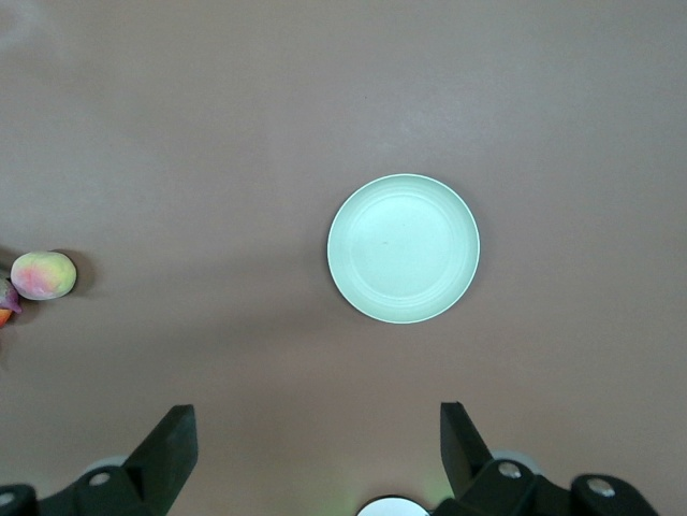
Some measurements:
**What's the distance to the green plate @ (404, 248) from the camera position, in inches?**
25.0 inches.

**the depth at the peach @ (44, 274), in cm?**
60.7 centimeters.

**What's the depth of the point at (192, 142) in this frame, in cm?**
62.0 centimeters.

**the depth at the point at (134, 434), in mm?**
720 millimeters.

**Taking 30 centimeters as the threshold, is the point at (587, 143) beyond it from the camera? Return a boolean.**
True

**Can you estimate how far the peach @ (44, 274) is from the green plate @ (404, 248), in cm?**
53.6 centimeters.

